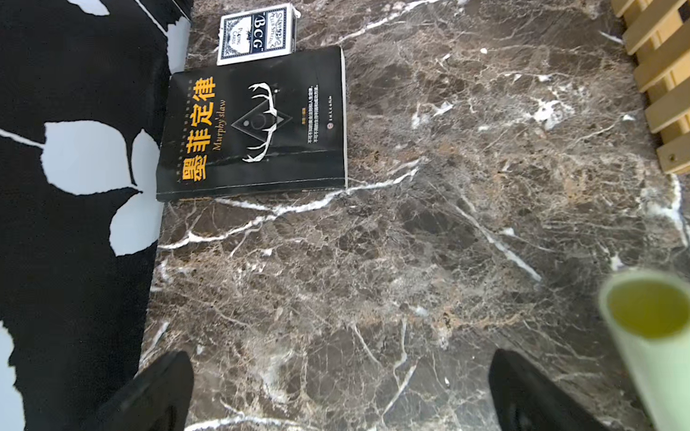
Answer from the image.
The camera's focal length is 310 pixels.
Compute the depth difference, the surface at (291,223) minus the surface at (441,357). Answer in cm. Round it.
5 centimetres

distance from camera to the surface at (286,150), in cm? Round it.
31 centimetres

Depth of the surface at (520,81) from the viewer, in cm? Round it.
30 centimetres

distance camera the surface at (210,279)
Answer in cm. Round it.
32 centimetres

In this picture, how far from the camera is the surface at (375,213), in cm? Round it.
30 centimetres

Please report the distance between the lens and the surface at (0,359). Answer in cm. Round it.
24 centimetres

